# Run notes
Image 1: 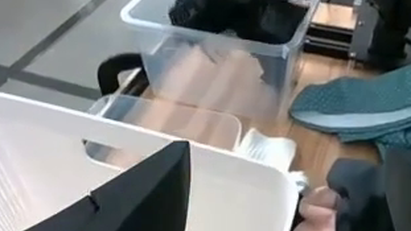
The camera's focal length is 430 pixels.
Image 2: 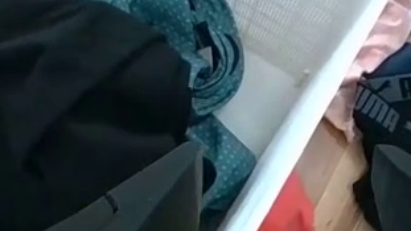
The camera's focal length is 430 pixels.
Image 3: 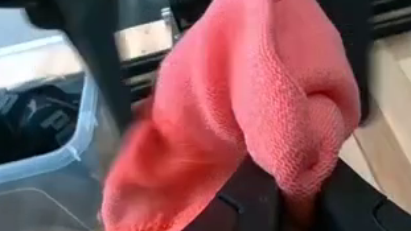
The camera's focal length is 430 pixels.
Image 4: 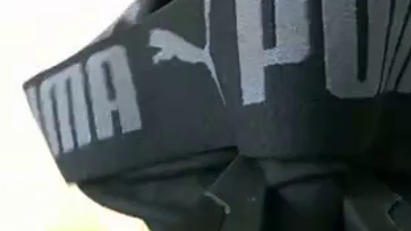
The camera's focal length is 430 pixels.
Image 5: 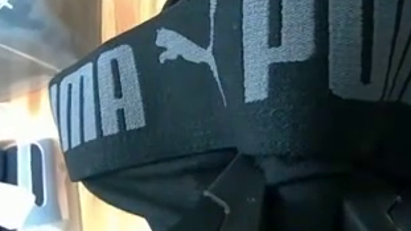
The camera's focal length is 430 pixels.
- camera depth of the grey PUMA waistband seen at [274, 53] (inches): 4
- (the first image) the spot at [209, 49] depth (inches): 22
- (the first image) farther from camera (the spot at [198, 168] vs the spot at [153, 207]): spot at [198, 168]
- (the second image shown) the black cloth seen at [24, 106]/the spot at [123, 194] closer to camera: spot at [123, 194]
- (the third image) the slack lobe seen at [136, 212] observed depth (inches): 5
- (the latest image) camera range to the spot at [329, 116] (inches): 4
